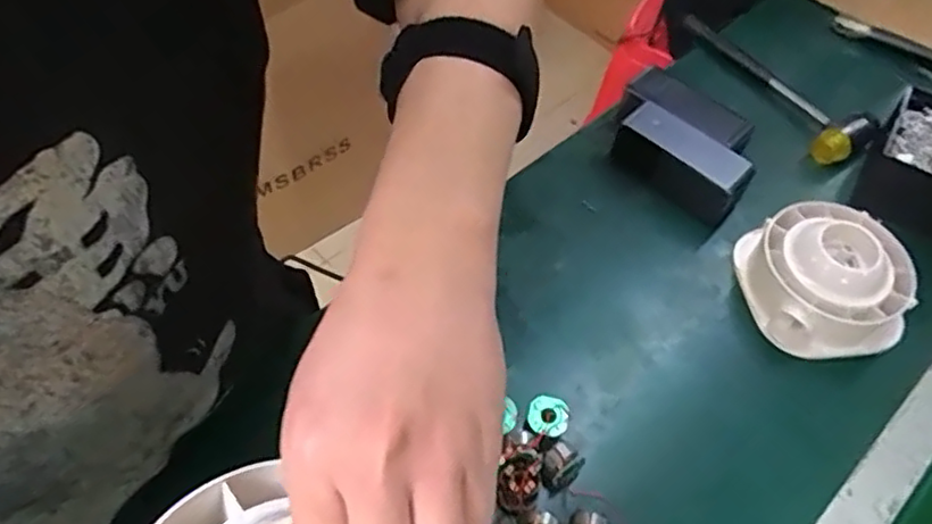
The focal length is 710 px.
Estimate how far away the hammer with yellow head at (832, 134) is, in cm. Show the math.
Edge pixels: (683, 24), (876, 133)
Actual size ~ 25.4 cm
Size in the image = sqrt((876 - 683)**2 + (133 - 24)**2) = 222 px
Depth = focal length * actual size / size in the image = 710 * 25.4 / 222 = 81.2 cm
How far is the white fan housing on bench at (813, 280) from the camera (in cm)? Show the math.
Edge pixels: (736, 280), (917, 280)
Actual size ~ 16.2 cm
Size in the image = 917 - 736 = 181 px
Depth = focal length * actual size / size in the image = 710 * 16.2 / 181 = 63.5 cm
